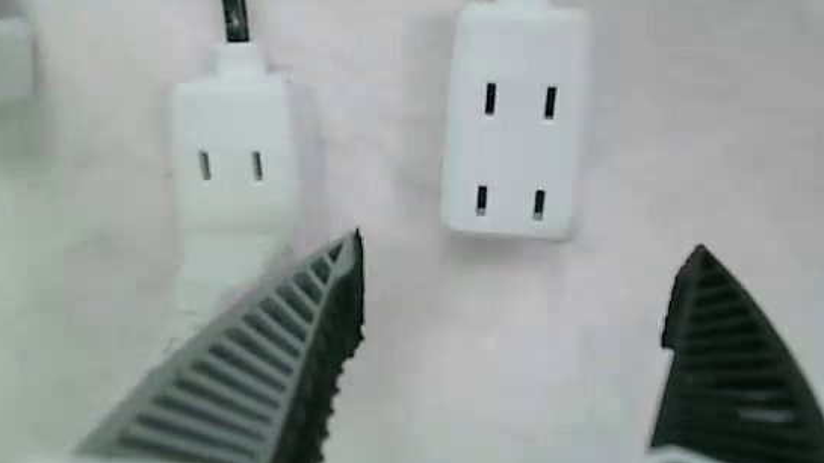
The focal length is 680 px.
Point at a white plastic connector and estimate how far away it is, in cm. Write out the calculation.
Pixel: (520, 55)
Opposite edges: (450, 96), (585, 106)
Size in pixels = √((585 − 450)² + (106 − 96)²) = 135 px
True size ≈ 2.9 cm
Depth = focal length × true size / size in pixels = 680 × 2.9 / 135 = 14.6 cm
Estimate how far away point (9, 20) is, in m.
0.16
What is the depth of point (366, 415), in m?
0.19
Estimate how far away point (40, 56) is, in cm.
17.3
